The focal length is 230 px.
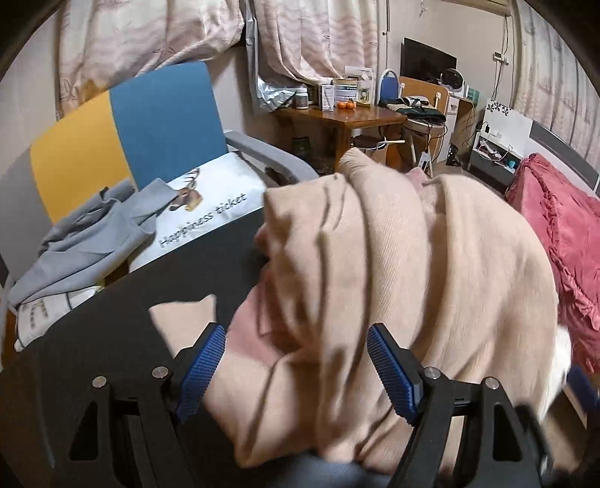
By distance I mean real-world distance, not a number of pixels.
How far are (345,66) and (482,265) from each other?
1.304 m

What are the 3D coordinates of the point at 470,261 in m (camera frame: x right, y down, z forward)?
(0.130, 0.000, 0.135)

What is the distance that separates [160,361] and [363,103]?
1376 millimetres

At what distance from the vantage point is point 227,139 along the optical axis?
0.779 metres

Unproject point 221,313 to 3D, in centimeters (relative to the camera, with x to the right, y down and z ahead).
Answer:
(-9.2, 6.5, 27.4)

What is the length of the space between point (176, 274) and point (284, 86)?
1.068 metres

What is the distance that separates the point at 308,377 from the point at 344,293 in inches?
3.82

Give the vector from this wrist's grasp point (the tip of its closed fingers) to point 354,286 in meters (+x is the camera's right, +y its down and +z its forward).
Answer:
(0.040, -0.018, 0.021)

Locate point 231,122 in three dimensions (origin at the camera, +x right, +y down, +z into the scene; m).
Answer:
(-0.326, -0.708, 0.996)

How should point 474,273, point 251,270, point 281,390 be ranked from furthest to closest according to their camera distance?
1. point 251,270
2. point 281,390
3. point 474,273

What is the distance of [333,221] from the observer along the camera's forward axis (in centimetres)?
17.3

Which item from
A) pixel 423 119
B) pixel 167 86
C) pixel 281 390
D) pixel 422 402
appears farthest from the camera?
pixel 423 119

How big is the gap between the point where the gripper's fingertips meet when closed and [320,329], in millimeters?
35

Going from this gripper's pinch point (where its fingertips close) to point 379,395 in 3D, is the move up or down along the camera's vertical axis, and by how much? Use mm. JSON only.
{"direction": "down", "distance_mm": 62}

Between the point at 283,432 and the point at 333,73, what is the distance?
4.785 feet

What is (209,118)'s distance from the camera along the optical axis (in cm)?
69.7

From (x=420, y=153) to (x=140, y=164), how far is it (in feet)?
5.327

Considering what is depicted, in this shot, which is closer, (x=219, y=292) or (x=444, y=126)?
(x=219, y=292)

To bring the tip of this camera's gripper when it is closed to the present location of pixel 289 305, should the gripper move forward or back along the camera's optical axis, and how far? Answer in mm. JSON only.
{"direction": "forward", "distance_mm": 68}

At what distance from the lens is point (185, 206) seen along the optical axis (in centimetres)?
58.6

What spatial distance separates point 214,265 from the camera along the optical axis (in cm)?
33.0

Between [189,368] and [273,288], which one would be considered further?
[273,288]

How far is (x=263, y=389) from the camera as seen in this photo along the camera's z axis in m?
0.198

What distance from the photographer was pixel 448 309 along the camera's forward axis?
0.427 ft

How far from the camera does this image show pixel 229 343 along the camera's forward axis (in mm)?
244

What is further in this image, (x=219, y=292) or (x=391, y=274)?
(x=219, y=292)

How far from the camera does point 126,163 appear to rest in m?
0.581
